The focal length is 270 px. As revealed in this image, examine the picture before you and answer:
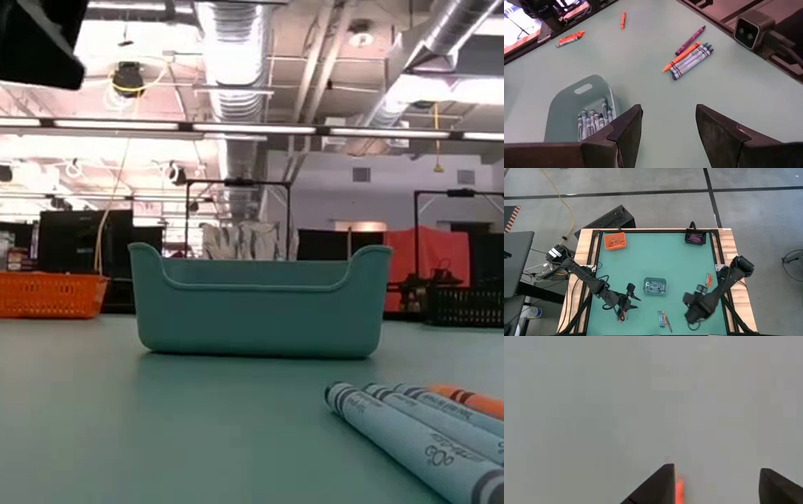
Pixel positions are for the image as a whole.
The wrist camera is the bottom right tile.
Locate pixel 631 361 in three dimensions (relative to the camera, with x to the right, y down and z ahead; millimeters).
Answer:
(-14, -39, 187)

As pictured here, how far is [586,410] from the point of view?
0.622ft

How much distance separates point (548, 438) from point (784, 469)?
0.182 metres

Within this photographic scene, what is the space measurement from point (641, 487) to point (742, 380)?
0.140 m

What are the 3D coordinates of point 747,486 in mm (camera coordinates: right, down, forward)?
(77, 55, 209)

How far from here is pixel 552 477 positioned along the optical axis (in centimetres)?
19.5

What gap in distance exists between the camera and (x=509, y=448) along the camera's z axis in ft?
0.622

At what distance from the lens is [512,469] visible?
19.2 centimetres

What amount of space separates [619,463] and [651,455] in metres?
0.024

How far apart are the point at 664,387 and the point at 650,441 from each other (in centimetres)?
4.0

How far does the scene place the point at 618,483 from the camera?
200mm

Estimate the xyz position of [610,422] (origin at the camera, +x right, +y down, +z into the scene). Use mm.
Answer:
(-29, 2, 192)

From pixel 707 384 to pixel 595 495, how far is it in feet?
0.374

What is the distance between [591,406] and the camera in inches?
7.46

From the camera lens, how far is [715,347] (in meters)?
0.189

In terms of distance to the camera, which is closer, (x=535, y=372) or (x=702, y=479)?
(x=535, y=372)

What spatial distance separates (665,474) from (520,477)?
0.446ft

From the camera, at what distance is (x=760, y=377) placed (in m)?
0.195

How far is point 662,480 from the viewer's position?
90mm
